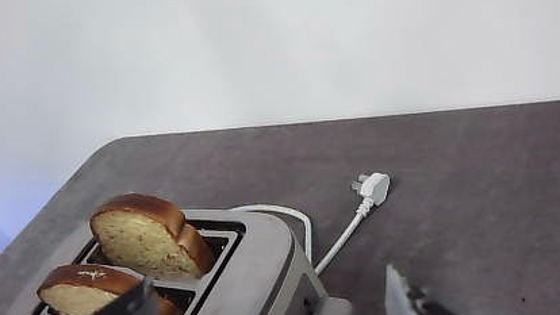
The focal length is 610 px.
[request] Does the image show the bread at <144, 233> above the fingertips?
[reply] yes
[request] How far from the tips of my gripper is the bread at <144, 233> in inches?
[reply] 14.4
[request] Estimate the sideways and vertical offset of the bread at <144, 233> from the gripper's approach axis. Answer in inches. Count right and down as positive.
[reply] -4.1, 5.7
